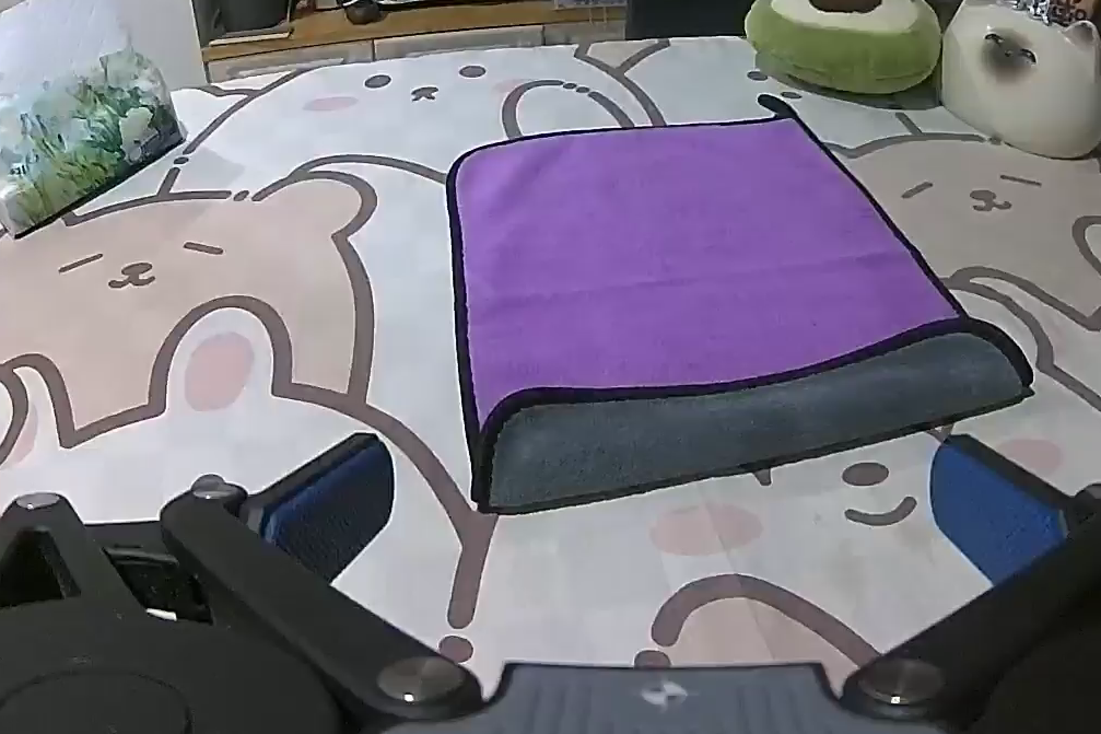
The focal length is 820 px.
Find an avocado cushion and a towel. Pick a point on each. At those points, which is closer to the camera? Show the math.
Avocado cushion: at (846, 20), depth ≈ 67.5 cm
Towel: at (698, 263), depth ≈ 50.9 cm
Comparison: 50.9 < 67.5
Closer: towel
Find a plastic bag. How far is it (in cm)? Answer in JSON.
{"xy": [69, 109], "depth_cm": 51.6}
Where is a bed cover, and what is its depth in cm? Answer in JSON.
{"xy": [227, 282], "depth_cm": 47.2}
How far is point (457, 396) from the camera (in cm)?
41.3
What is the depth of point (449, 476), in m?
0.371
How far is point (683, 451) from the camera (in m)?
0.376
